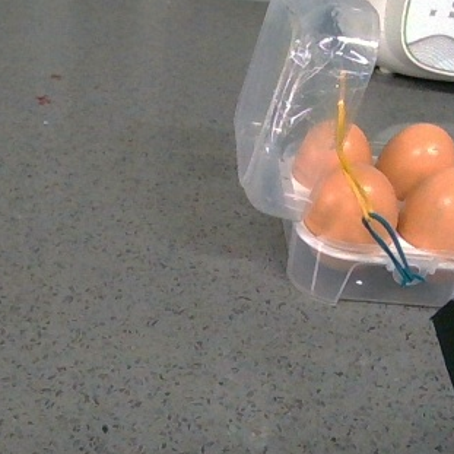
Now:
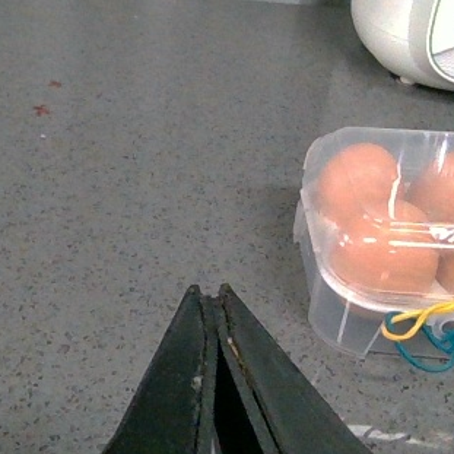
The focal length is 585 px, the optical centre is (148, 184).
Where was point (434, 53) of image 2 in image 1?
[408, 42]
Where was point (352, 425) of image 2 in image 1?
[322, 358]
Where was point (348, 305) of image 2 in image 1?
[318, 256]
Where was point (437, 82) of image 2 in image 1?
[412, 70]
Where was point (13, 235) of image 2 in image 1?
[21, 207]
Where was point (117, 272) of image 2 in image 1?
[115, 236]
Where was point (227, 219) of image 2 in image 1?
[214, 192]
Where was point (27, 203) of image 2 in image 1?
[32, 180]
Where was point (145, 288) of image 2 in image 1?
[140, 249]
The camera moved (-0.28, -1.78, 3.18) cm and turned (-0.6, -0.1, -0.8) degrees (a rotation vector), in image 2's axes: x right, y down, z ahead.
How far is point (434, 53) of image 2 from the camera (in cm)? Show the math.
Match in image 1: (408, 42)
Lens distortion: small
Corrected for the turn = (408, 42) rotated by (0.6, 0.1, 0.8) degrees = (412, 39)
Shift in x = 412 - 434 = -22 px
Pixels from centre = 412 - 148 = 264 px
Depth = (focal length * move right - pixels from centre * move ahead) / shift = (585 * (-0.28) - 264 * 3.18) / (-22) = (-163.8 - 839.52) / (-22) = -1003.32 / (-22) = 45.6 cm
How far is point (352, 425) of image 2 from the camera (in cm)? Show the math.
Match in image 1: (322, 358)
Lens distortion: small
Corrected for the turn = (322, 358) rotated by (0.6, 0.1, 0.8) degrees = (320, 354)
Shift in y = 354 - 425 = -71 px
Pixels from centre = 354 - 184 = 170 px
Depth = (focal length * move down - pixels from centre * move ahead) / shift = (585 * (-1.78) - 170 * 3.18) / (-71) = (-1041.3 - 540.6) / (-71) = -1581.9 / (-71) = 22.3 cm
